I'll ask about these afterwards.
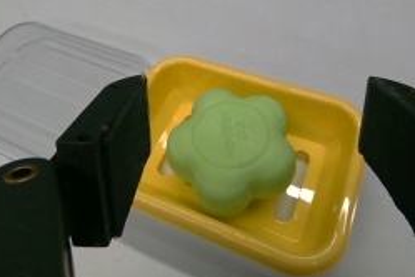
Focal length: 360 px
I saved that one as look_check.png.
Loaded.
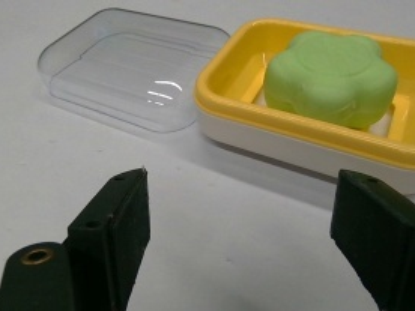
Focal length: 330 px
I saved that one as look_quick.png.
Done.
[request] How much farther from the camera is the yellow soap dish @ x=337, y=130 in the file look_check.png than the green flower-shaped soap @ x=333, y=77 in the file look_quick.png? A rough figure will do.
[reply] 2 inches
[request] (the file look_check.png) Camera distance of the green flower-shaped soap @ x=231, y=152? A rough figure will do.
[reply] approx. 7 inches
